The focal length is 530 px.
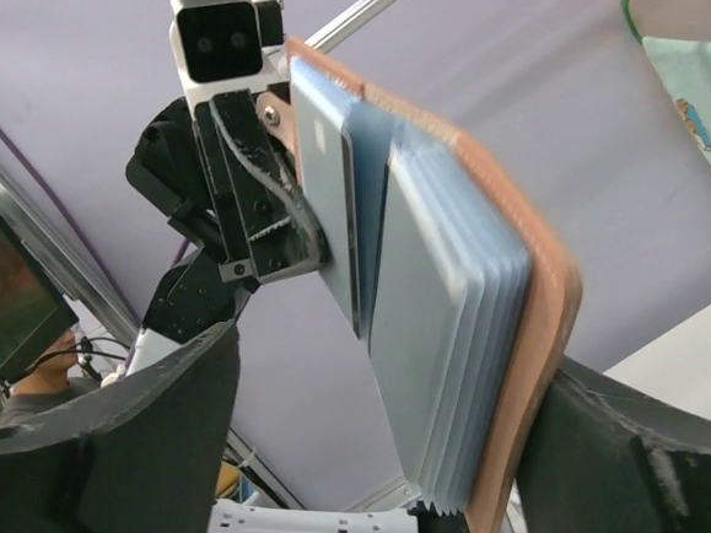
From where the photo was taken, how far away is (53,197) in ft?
2.323

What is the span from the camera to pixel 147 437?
0.281 feet

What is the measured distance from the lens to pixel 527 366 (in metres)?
0.101

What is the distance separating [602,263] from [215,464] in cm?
70.2

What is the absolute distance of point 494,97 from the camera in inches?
26.08

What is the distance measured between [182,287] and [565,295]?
0.318 meters

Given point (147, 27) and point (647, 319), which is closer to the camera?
point (147, 27)

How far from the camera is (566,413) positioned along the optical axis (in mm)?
90

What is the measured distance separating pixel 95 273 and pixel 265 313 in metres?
0.234

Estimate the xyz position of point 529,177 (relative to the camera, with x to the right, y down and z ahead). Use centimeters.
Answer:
(22.9, -11.6, 68.8)

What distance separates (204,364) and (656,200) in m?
0.729

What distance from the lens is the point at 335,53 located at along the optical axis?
2.142 feet

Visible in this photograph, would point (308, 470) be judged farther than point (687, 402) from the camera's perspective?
Yes

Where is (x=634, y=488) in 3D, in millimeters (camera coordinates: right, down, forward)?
(36, 29, 67)

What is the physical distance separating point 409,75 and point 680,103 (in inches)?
12.42

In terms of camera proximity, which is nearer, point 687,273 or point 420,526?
point 420,526

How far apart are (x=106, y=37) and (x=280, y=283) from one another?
1.212 ft

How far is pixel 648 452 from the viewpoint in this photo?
6.3 cm

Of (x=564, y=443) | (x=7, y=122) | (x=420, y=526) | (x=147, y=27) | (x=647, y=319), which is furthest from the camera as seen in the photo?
(x=647, y=319)

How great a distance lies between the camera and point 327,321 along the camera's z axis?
75.3 cm

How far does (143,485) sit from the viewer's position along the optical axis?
0.084 m

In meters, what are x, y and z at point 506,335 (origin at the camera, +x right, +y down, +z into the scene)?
(0.029, 0.013, 0.102)

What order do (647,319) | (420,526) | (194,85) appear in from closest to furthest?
(194,85), (420,526), (647,319)
